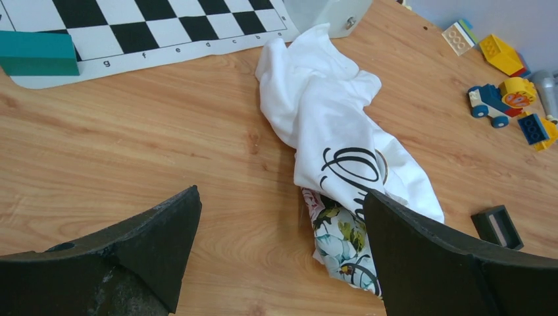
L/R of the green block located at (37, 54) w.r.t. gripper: left
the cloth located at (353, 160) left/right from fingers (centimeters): right 6.0
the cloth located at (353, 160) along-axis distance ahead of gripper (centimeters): 7.1
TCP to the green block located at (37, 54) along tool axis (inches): 5.1
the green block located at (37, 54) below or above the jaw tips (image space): above
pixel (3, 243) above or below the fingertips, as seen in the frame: below
